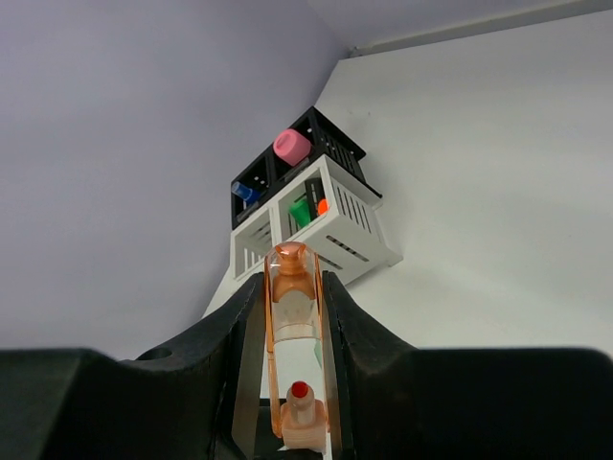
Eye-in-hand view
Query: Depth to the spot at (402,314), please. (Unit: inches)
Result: 17.6 inches, roughly.
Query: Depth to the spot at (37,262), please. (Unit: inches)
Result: 23.9 inches, roughly.
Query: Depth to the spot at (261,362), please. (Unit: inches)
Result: 4.8 inches, roughly.
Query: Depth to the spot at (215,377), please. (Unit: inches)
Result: 2.7 inches, roughly.
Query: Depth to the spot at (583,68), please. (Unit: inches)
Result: 16.4 inches, roughly.
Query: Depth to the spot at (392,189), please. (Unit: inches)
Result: 21.4 inches, roughly.
